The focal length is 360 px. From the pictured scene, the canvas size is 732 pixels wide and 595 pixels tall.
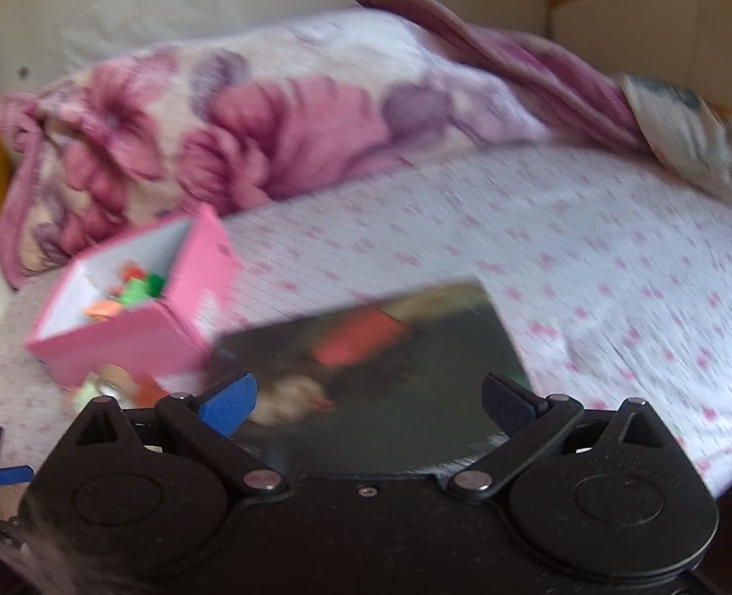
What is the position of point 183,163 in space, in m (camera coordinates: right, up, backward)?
(-0.321, 0.233, -0.532)

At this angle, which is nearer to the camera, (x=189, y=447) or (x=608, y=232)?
(x=189, y=447)

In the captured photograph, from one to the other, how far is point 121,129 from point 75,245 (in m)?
0.311

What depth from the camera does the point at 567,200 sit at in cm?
44.8

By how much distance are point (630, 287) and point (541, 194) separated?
21.8 cm

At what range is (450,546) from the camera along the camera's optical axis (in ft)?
0.134

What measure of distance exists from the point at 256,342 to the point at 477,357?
20.6cm

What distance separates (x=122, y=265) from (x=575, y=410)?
598mm

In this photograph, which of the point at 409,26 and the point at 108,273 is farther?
the point at 409,26

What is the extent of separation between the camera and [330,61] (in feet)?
1.691

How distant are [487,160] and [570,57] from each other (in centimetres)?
30.2

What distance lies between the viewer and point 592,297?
12.45 inches

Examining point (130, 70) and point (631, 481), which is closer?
point (631, 481)

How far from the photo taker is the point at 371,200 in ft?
1.810

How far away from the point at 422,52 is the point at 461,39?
8.8cm

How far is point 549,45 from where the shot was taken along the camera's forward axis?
517 millimetres

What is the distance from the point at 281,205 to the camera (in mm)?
610

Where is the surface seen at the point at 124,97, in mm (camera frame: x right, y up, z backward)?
(-486, 398, -505)

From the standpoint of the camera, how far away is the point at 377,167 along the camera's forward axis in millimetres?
589

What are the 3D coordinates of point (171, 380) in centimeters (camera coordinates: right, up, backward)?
(-22.6, -9.7, -36.0)

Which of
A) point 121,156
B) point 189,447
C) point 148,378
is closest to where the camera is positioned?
point 189,447

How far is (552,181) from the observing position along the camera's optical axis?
0.490m

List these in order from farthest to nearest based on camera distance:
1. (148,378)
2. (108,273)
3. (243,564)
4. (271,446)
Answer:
(108,273) > (148,378) > (271,446) > (243,564)
